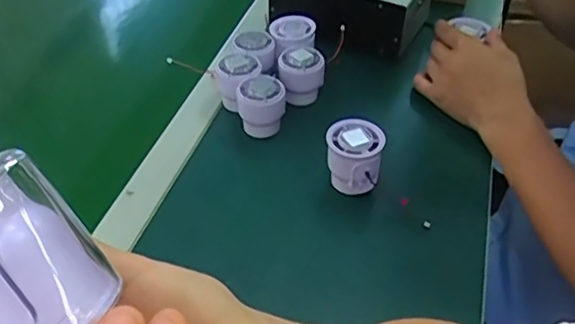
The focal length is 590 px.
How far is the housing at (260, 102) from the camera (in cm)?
62.2
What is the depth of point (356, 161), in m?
0.54
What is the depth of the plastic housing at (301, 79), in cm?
66.0
